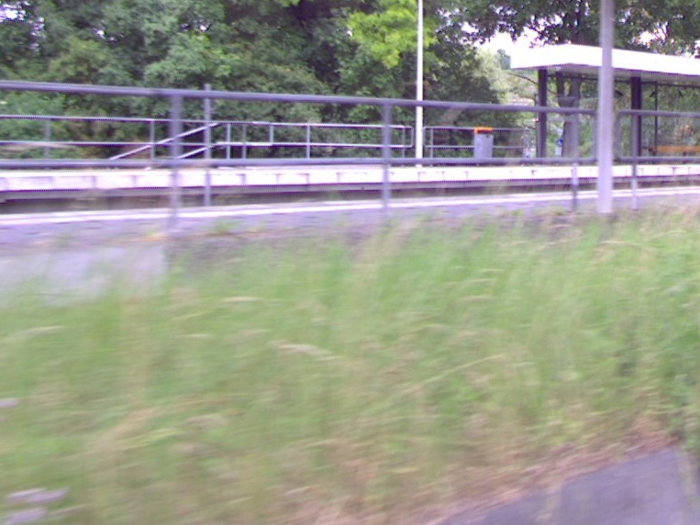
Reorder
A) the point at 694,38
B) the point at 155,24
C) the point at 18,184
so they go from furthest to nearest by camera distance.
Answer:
the point at 694,38 → the point at 155,24 → the point at 18,184

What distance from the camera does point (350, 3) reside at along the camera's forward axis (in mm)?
27238

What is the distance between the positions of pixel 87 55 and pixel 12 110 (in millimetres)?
2176

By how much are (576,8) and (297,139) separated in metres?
9.78

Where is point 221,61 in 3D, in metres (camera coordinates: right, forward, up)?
(-3.24, 23.67, 4.96)

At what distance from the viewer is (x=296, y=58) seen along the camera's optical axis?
24754mm

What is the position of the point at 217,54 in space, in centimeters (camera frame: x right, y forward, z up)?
(-318, 2263, 489)

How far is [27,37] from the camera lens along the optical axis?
25837 millimetres

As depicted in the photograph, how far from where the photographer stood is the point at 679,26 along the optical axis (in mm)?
27532

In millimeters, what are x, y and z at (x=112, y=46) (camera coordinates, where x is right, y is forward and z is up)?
(-7275, 29180, 6495)

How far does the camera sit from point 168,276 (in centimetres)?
537

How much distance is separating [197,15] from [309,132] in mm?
5378

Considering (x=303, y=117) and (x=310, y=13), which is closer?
(x=303, y=117)

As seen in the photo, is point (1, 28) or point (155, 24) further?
point (1, 28)

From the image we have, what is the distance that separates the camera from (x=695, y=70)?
73.8 feet

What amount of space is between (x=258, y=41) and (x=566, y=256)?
19795mm

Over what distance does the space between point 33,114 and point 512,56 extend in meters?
11.6

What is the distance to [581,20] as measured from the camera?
2737 cm

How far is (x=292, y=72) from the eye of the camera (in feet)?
78.5

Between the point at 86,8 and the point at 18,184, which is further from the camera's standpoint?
the point at 86,8

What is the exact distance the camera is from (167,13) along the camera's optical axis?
75.9 ft

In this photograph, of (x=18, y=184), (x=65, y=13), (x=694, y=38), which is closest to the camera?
(x=18, y=184)

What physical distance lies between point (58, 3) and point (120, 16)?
2236 millimetres
